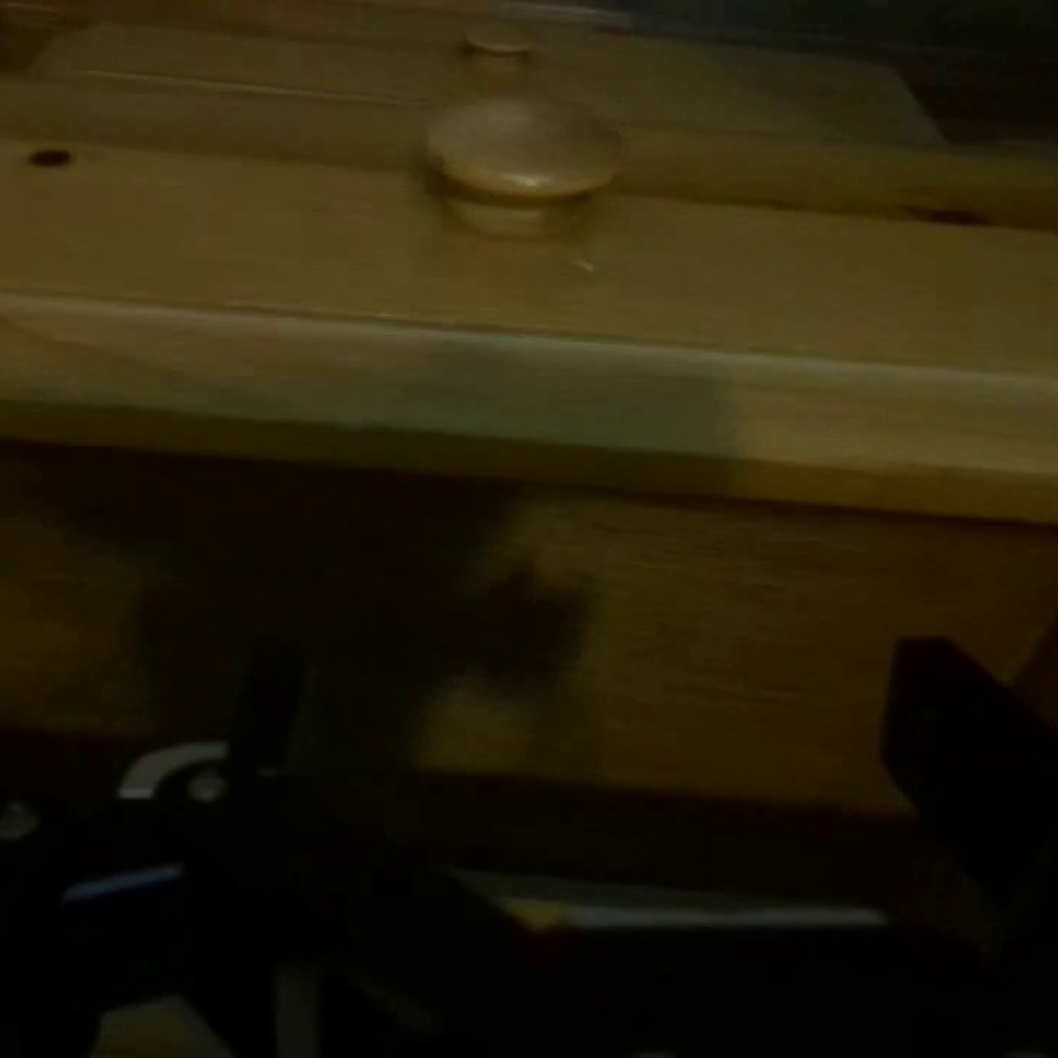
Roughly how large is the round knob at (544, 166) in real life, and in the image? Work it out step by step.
Real size ≈ 4.1 cm
Edges: (434, 166), (617, 166)
Apparent size = 617 - 434 = 183 px
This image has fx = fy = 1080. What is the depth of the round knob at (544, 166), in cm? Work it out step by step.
Depth = focal length × real size / apparent size = 1080 × 4.1 / 183 = 24.2 cm
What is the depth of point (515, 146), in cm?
24.3
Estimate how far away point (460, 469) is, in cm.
21.4
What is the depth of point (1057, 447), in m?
0.213
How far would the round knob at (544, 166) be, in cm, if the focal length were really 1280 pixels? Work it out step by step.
Depth = focal length × real size / apparent size = 1280 × 4.1 / 183 = 28.7 cm
